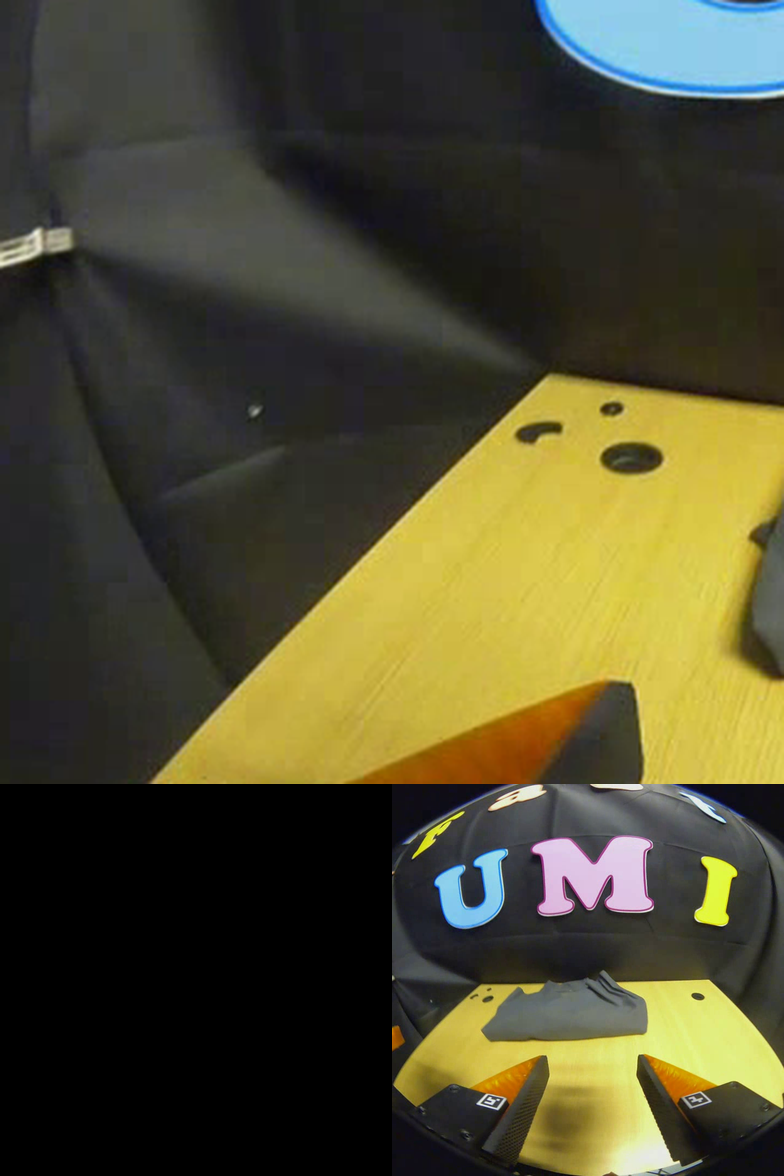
Operator: Give me the range from the camera to point (212, 396). Measure in centimeters.
Robot: 79.8
Operator: Tell me the distance between point (718, 69) and point (254, 244). Measure in centimeters.
Robot: 47.6
Operator: Could you work out the distance between point (212, 396) and point (610, 222), in centimeters?
Robot: 43.8
Operator: Order point (212, 180) and point (311, 696) by distance to the camera: which is closest?
Robot: point (311, 696)
Operator: Tell me the distance between the camera and point (718, 69). Measure in centimeters.
Robot: 50.3
Operator: What is the distance between the camera and point (487, 691), in centimeters?
Robot: 43.7
